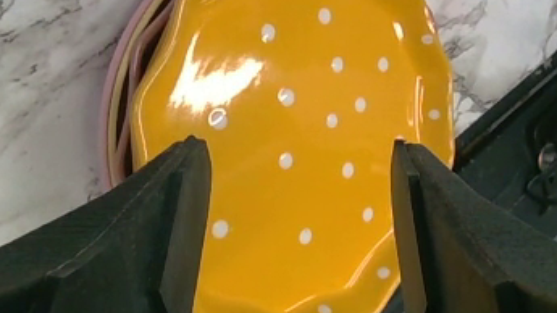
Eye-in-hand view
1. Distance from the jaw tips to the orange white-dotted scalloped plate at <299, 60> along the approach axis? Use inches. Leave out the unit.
4.7
